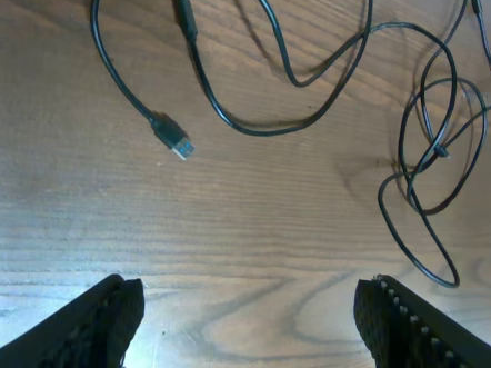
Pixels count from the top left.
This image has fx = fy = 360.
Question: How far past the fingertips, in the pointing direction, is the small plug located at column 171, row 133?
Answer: 17.9 cm

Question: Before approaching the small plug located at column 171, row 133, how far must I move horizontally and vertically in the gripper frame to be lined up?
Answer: 5.8 cm to the left, 2.2 cm down

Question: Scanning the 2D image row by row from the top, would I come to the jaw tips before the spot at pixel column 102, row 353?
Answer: yes

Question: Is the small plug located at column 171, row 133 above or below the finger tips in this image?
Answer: above

